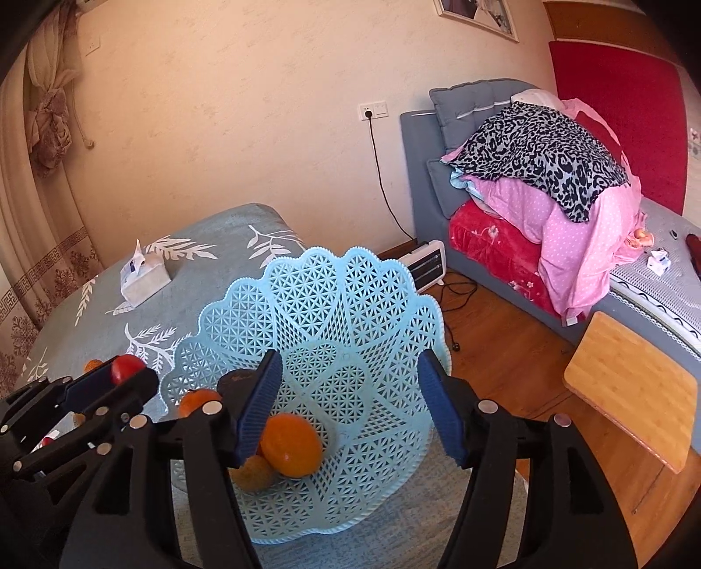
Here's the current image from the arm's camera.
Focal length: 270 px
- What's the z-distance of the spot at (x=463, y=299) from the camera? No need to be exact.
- Depth: 130 centimeters.
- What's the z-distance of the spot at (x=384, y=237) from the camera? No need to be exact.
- Depth: 160 centimeters.
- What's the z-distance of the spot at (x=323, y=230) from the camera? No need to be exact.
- Depth: 141 centimeters.
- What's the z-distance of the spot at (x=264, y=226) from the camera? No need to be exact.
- Depth: 51 centimeters.
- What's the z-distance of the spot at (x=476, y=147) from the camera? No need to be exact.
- Depth: 113 centimeters.
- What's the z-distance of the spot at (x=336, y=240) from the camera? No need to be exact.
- Depth: 147 centimeters.
